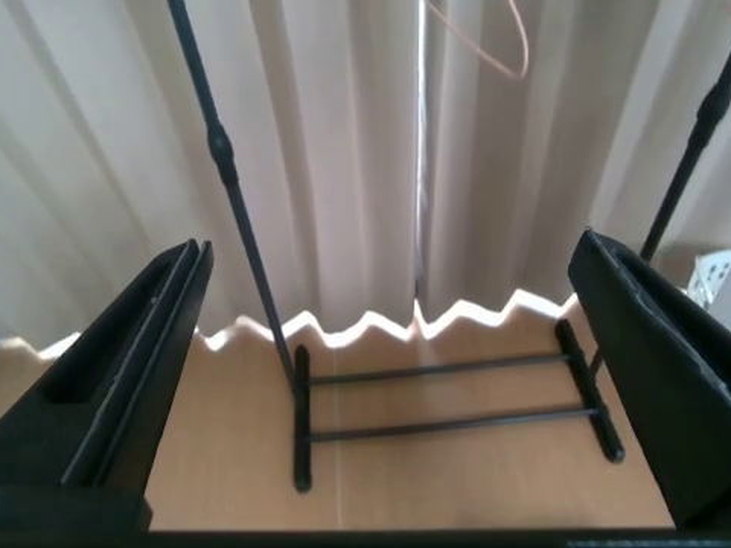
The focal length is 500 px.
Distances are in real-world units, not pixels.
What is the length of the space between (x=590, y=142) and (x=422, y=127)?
1.235 ft

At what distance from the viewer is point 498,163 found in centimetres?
111.3

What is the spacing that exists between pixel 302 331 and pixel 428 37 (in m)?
0.940

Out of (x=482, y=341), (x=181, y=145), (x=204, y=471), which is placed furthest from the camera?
(x=482, y=341)

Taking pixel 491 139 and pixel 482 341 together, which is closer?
pixel 491 139

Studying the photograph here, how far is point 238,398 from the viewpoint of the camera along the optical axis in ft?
4.641

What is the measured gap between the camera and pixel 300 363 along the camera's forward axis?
4.720ft

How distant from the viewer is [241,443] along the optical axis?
1.319 meters

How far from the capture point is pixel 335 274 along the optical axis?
1.326m

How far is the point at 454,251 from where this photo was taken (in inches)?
52.22

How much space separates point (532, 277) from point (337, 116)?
793mm

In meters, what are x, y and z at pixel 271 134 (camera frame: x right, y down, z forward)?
(-0.193, -0.288, 1.025)

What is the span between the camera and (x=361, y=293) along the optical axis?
1437 mm

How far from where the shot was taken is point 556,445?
1250 millimetres

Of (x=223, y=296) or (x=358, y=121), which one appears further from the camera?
(x=223, y=296)

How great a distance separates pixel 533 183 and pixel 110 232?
1014 mm

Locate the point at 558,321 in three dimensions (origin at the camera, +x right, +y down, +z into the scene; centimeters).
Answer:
(57.2, 14.2, 149.3)

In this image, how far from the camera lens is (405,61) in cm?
91.0

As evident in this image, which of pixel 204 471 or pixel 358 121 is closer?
pixel 358 121

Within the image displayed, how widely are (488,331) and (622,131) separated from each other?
2.217 ft

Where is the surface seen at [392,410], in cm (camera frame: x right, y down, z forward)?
(7.2, 36.8, 135.0)

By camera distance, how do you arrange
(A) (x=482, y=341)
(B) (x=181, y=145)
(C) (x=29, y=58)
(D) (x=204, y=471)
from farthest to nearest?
(A) (x=482, y=341) → (D) (x=204, y=471) → (B) (x=181, y=145) → (C) (x=29, y=58)

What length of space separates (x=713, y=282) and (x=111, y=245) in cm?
150.1
